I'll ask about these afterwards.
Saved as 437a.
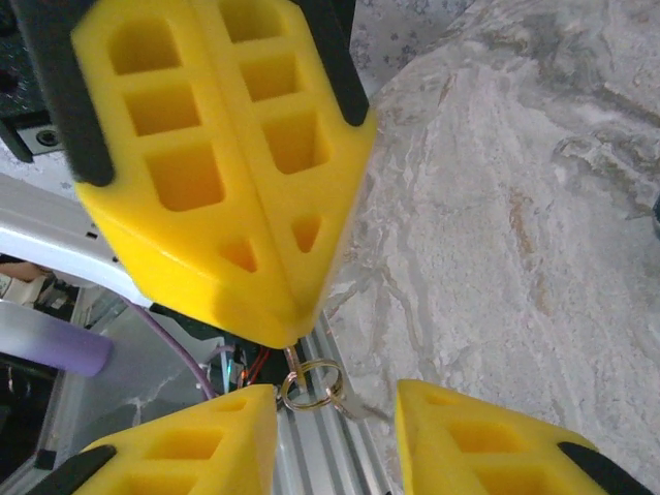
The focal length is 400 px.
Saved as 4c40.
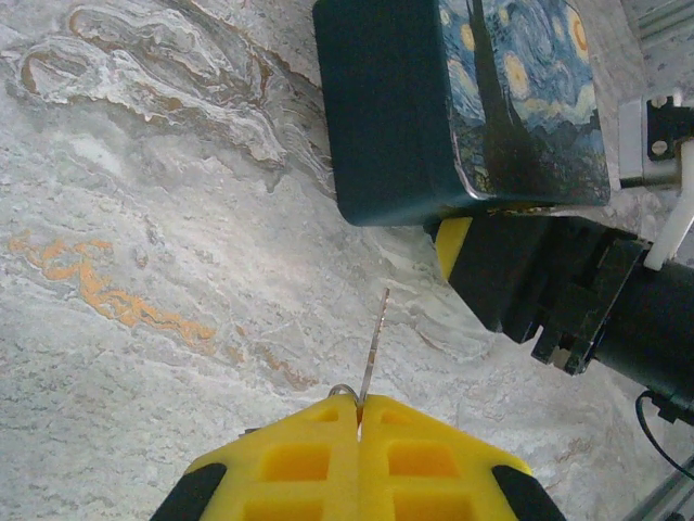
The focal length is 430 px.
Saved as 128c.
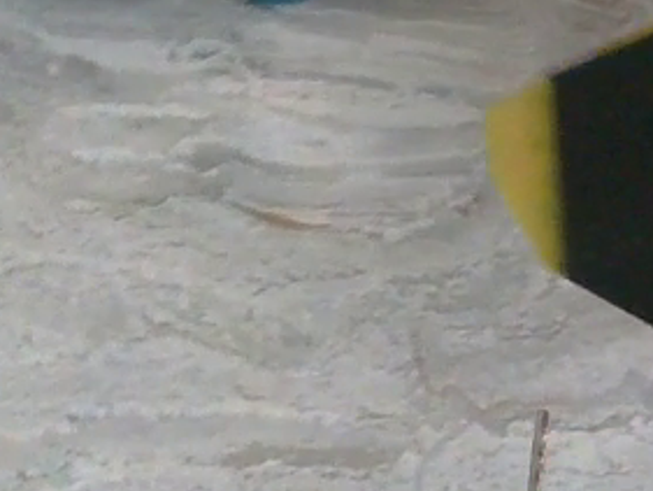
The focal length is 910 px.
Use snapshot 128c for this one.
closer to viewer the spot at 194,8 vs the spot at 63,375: spot at 63,375
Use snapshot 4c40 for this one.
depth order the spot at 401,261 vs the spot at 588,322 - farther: spot at 401,261
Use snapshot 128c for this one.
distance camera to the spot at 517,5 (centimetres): 28.5
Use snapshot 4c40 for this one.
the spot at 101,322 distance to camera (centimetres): 13.9
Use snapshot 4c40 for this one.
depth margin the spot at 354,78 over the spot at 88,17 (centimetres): 4.5
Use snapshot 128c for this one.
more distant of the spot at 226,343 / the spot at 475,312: spot at 475,312
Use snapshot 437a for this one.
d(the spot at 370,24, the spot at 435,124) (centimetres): 22.5
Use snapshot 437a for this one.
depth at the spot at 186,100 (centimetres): 6.5
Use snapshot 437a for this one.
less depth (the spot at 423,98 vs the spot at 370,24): spot at 423,98
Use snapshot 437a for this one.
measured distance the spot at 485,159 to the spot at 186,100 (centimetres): 37.9
